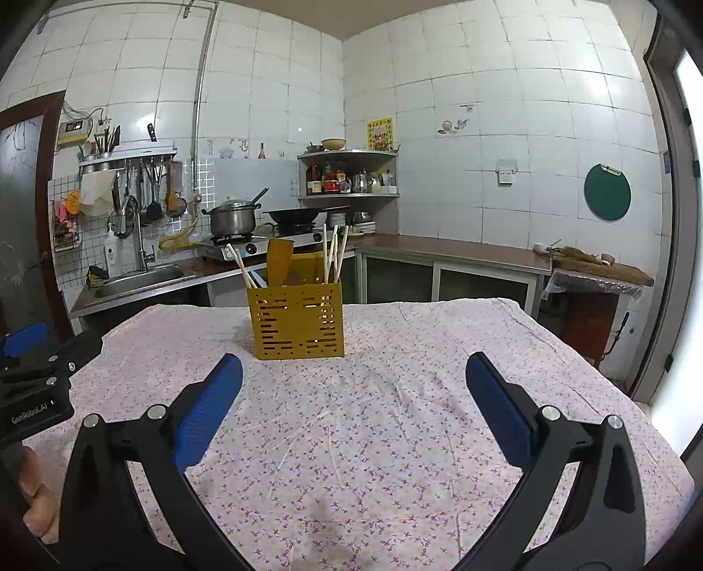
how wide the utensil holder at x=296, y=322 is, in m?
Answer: 0.151 m
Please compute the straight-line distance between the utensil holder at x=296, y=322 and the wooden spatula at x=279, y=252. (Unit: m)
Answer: 0.127 m
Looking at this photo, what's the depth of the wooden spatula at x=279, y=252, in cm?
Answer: 46.5 cm
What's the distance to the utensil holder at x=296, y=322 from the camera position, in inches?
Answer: 16.9 in
